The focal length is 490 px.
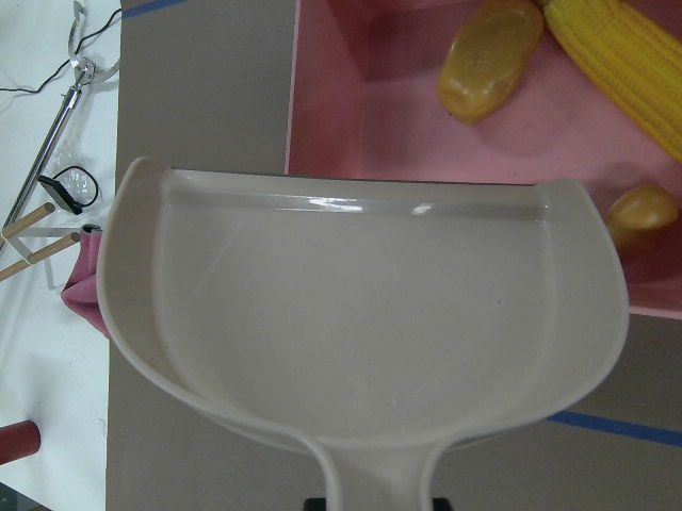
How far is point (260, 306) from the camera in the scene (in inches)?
9.21

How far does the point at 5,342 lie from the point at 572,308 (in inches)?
44.79

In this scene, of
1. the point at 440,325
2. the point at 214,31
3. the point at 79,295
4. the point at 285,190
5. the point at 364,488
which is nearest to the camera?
the point at 364,488

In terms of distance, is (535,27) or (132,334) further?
(535,27)

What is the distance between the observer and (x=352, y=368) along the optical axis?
8.67 inches

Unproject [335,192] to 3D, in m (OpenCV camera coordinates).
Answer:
(-0.003, -0.034, 0.255)

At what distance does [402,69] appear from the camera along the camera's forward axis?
17.57 inches

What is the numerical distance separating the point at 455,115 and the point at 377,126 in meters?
0.090

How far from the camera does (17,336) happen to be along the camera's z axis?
99.7 cm

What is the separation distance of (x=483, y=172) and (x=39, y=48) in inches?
37.88

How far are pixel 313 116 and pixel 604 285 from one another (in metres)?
0.267

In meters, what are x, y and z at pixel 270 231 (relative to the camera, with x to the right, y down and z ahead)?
(-0.036, -0.013, 0.251)

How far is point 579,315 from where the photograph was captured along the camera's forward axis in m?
0.219

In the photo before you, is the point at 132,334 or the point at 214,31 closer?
the point at 132,334

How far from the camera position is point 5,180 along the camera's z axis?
102.8cm

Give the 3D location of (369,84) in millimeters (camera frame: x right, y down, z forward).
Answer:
(26, -162, 463)

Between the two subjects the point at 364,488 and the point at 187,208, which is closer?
the point at 364,488

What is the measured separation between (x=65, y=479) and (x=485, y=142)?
965mm

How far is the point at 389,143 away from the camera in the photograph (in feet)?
1.489

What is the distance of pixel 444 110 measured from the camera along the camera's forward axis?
0.427 metres

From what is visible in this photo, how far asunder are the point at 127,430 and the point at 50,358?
41.1 cm

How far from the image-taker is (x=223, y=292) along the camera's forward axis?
237 millimetres

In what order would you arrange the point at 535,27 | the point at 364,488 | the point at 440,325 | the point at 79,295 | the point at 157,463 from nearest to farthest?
the point at 364,488, the point at 440,325, the point at 535,27, the point at 157,463, the point at 79,295
